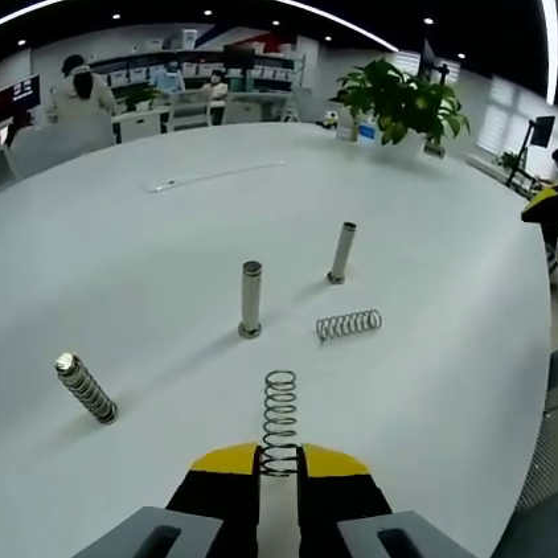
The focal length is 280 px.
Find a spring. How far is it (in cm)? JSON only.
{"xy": [279, 409], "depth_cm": 16.6}
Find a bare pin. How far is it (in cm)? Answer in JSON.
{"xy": [341, 253], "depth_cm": 23.5}
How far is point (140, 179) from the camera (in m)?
0.42
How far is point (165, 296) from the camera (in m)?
0.22
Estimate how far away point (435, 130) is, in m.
0.59
